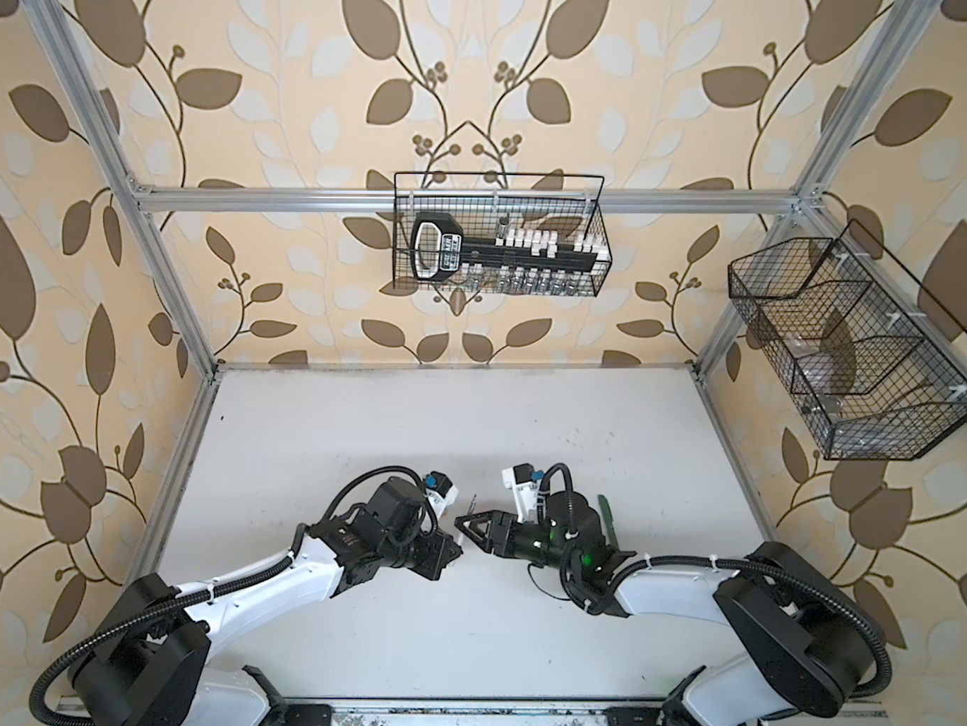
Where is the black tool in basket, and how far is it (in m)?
(440, 251), 0.853 m
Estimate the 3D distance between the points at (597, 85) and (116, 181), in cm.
80.9
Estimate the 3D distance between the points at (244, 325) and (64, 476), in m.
0.512
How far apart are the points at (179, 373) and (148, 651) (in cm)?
80.7
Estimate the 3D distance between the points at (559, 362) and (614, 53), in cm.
62.7
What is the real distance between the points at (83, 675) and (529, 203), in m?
0.901
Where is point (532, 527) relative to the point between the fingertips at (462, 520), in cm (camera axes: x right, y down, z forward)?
9.9, -0.4, -7.4
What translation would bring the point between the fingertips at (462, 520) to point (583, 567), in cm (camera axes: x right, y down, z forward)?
15.0, 3.3, -15.6
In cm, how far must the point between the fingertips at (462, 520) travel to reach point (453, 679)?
24.2
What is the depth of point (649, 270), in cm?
105.3
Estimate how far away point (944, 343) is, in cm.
67.7
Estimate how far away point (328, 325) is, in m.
1.173
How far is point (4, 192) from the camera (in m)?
0.686
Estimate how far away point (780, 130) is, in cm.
84.9
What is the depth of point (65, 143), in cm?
79.6
